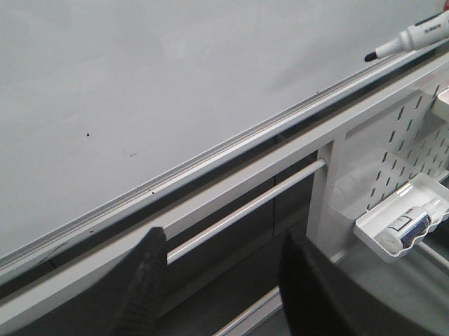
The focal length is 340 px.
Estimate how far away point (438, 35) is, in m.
0.186
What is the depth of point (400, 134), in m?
0.515
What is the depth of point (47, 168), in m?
0.205
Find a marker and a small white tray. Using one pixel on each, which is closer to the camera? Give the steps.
Marker: at (431, 31), depth ≈ 18.7 cm
Small white tray: at (421, 189), depth ≈ 66.6 cm
Compare the depths: 18.7 < 66.6
Answer: marker
